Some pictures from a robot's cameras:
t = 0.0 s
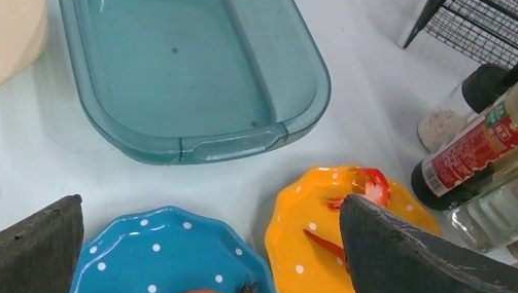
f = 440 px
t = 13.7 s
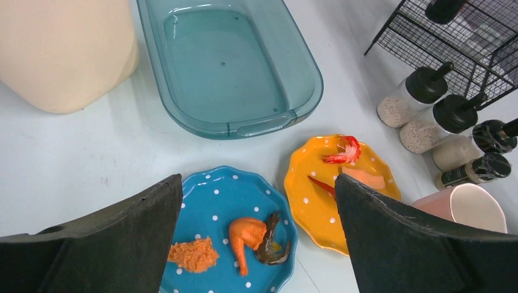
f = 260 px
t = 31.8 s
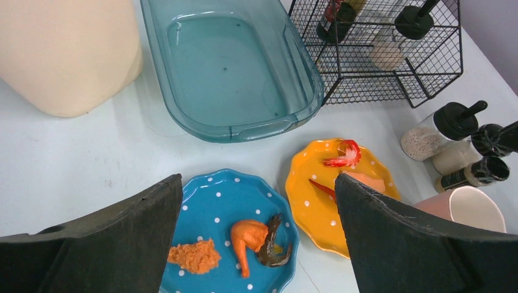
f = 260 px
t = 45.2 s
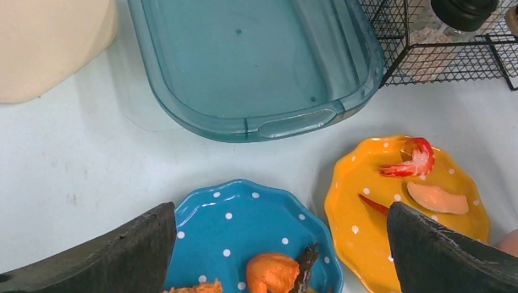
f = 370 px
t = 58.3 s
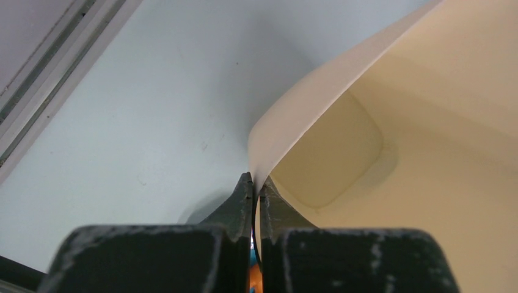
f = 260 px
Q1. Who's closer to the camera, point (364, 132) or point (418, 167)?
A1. point (418, 167)

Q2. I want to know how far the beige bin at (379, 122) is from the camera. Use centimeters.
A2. 34.1

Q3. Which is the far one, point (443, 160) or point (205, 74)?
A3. point (205, 74)

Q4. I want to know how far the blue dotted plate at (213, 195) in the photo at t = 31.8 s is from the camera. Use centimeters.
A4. 38.8

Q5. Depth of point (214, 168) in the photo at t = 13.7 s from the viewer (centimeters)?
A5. 40.9

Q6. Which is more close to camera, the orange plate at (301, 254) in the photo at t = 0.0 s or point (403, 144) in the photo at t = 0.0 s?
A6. orange plate at (301, 254) in the photo at t = 0.0 s

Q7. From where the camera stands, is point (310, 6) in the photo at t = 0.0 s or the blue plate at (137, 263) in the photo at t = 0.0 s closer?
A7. blue plate at (137, 263) in the photo at t = 0.0 s

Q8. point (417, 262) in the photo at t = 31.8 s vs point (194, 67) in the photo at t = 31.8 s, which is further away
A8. point (194, 67) in the photo at t = 31.8 s

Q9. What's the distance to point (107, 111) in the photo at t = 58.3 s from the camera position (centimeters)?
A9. 33.2

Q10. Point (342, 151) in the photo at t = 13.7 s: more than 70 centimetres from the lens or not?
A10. No.

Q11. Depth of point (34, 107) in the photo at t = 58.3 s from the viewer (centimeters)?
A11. 31.8

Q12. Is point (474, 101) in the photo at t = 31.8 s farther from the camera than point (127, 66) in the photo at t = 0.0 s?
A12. Yes.

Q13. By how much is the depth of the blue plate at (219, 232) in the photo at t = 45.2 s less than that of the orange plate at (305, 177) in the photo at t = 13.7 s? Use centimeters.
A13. 5.6

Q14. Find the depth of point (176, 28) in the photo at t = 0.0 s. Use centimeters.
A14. 55.5

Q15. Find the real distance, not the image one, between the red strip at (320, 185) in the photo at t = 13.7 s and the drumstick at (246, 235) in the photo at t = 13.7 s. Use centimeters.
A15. 14.2

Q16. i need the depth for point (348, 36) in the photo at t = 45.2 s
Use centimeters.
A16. 44.4

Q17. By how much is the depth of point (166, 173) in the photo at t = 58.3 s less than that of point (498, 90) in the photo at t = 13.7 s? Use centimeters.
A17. 27.0

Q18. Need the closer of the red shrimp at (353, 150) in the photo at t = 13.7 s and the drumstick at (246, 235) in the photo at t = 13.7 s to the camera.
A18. drumstick

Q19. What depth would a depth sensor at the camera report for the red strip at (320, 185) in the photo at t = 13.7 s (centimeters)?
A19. 41.0

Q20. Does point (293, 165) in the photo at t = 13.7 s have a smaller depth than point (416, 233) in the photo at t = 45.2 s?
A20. No.

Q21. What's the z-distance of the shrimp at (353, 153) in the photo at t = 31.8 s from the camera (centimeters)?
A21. 45.1

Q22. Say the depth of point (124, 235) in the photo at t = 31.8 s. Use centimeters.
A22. 8.6

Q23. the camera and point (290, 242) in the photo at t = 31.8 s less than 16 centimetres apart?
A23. No.

